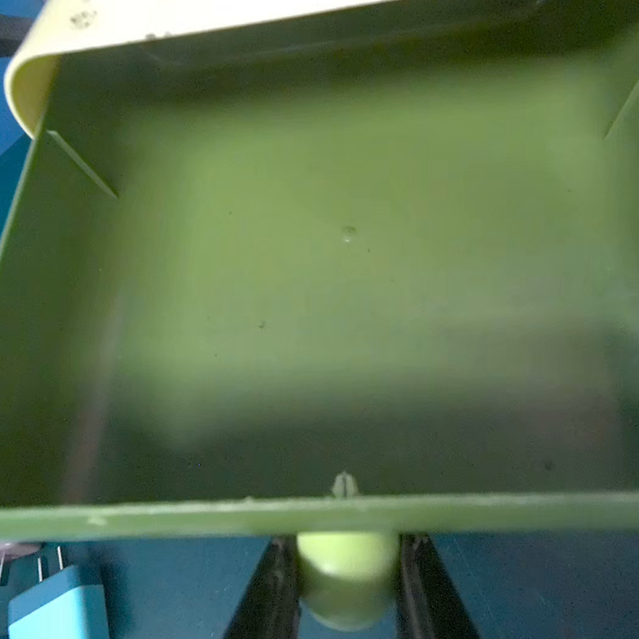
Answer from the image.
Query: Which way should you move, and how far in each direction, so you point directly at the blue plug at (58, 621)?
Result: Along its own axes, the gripper should go toward the blue plug at (58, 621) by 15.3 cm left and 14.0 cm down.
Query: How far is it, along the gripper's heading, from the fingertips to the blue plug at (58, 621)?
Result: The forward offset of the blue plug at (58, 621) from the gripper's fingertips along the approach axis is 7.3 cm.
